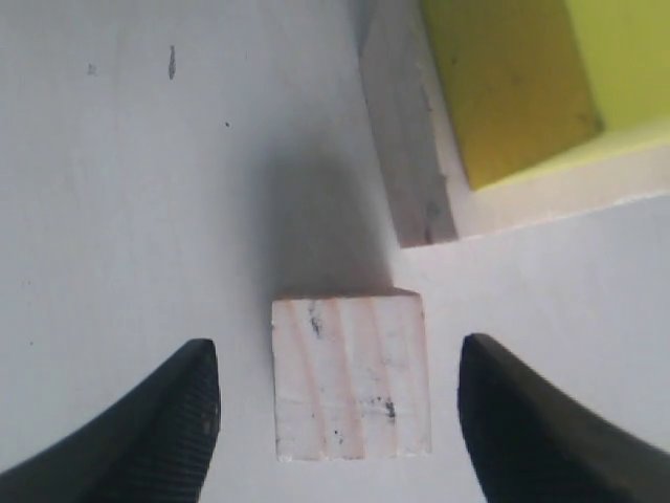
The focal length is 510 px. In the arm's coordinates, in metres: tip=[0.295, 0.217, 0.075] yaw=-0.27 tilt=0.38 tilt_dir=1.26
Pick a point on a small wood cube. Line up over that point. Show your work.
Small wood cube: pixel (352, 398)
Going straight down, the gripper lands at: (334, 345)
Error right in the picture ≈ 0.005 m
Error up in the picture ≈ -0.015 m
Picture right, in the arm's axes = (cos(yaw), sin(yaw)) = (cos(-0.27), sin(-0.27)) = (0.964, -0.267)
Picture up, in the arm's axes = (-sin(yaw), cos(yaw)) = (0.267, 0.964)
Move = error right · picture right + error up · picture up = 0.005 · (0.964, -0.267) + (-0.015) · (0.267, 0.964) = (0.001, -0.016) m
New position = tip + move = (0.295, 0.217) + (0.001, -0.016) = (0.296, 0.201) m
Length of the move = √(0.001² + (-0.016)²) = 0.016 m
Lined up to begin with (within 0.02 m)? 0.016 < 0.02, so yes
